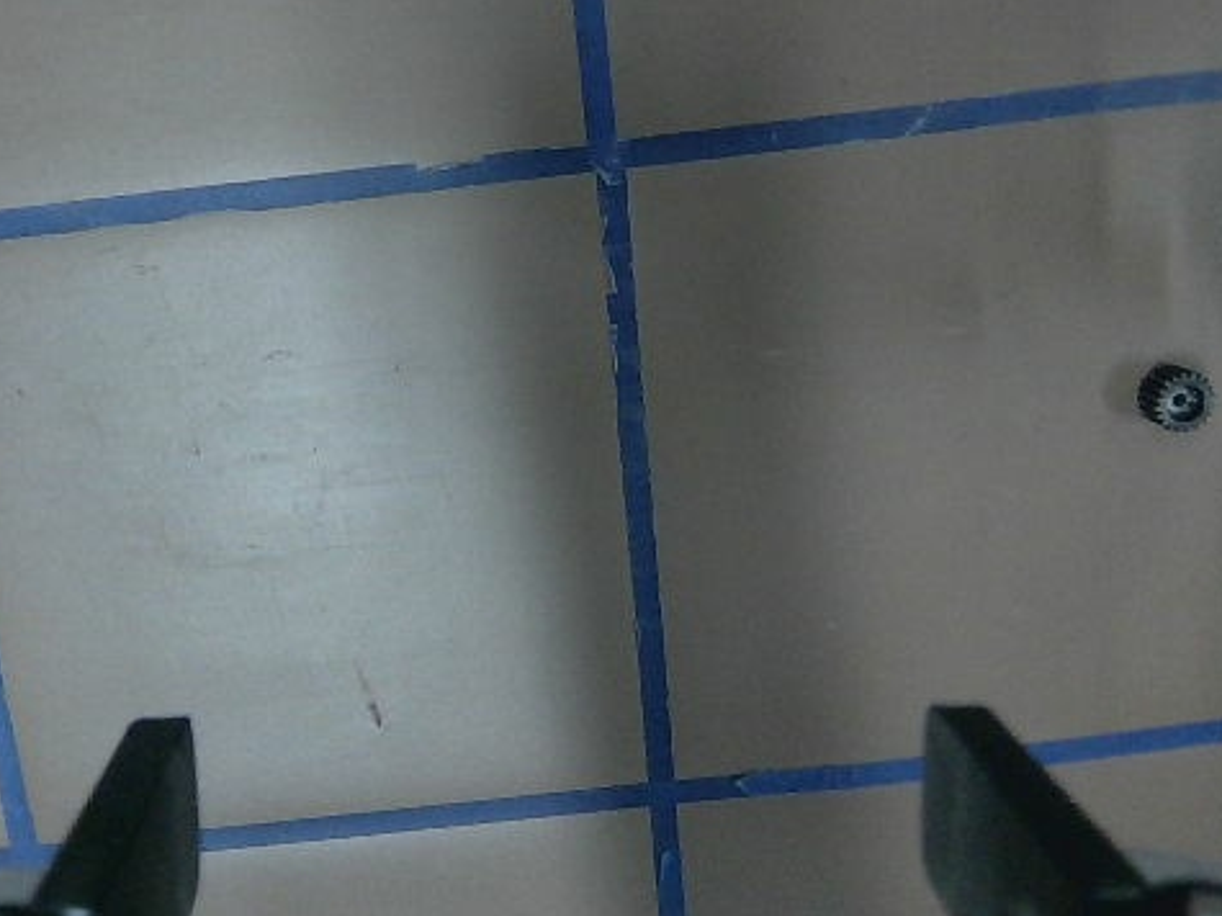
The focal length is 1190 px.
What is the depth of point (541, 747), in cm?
44.2
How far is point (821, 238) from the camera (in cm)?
40.2
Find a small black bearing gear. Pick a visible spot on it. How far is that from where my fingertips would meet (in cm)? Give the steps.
Where the fingertips would meet: at (552, 736), depth: about 16.0 cm
Small black bearing gear: at (1176, 394), depth: about 41.0 cm
Forward = object depth - fingertip depth = 41.0 - 16.0 = 25.0 cm
Right of the fingertips: about 23.4 cm
Down from the fingertips: about -2.8 cm
Straight-line distance = sqrt(forward^2 + right^2 + down^2) = sqrt(25.0^2 + 23.4^2 + (-2.8)^2) = 34.4 cm
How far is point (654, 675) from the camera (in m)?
0.436
